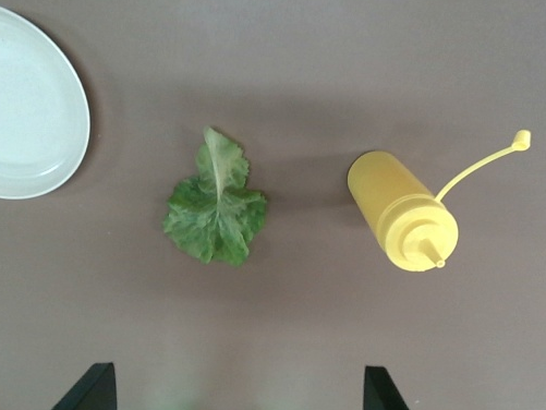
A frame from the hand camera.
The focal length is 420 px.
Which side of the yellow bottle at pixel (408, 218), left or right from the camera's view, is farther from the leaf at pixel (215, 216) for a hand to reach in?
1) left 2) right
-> 2) right
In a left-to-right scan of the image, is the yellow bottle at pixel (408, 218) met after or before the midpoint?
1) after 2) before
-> 1) after
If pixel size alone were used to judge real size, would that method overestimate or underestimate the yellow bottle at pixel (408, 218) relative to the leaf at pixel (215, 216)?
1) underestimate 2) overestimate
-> 2) overestimate
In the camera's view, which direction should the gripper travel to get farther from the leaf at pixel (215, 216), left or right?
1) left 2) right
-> 2) right
